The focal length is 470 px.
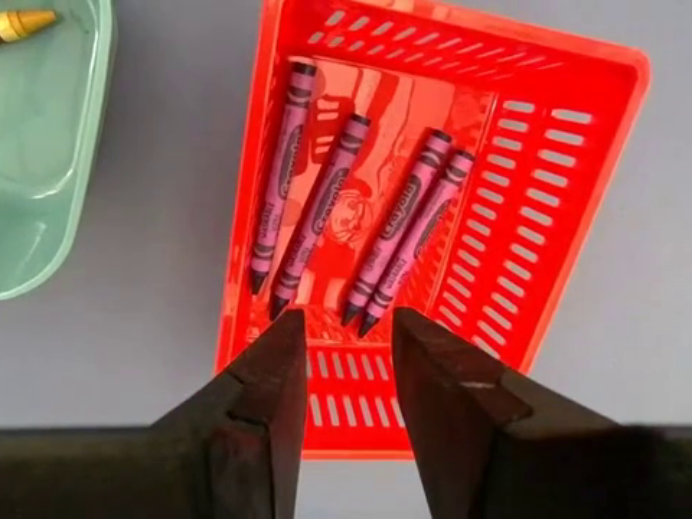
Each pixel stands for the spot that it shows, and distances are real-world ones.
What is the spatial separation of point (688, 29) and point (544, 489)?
224 millimetres

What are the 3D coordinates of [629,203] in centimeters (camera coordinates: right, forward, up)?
(13.2, 23.2, 2.6)

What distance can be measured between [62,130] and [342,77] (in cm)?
10.1

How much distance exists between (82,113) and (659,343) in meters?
0.306

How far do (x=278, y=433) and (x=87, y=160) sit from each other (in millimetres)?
89

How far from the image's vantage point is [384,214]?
0.199m

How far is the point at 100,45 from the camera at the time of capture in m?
0.103

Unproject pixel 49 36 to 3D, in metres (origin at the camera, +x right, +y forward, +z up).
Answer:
(-0.097, 0.143, 0.073)

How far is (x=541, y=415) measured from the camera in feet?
0.210

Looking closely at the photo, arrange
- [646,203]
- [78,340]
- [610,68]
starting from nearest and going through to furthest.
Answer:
[610,68] → [78,340] → [646,203]

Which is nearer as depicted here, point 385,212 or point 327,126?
point 327,126

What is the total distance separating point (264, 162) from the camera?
173 millimetres

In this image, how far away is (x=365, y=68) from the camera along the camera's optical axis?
0.174 metres

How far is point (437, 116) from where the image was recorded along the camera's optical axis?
189 mm

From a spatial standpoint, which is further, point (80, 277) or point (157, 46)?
point (80, 277)

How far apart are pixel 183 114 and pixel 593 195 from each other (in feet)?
0.462

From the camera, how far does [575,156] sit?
0.528 ft

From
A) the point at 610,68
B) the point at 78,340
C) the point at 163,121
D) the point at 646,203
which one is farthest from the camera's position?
the point at 646,203

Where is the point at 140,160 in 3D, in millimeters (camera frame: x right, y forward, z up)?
(-76, 168, 37)

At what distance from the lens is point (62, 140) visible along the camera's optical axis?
6.14 inches

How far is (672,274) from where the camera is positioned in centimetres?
25.7

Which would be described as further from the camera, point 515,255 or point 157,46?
point 515,255

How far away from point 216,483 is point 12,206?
166mm
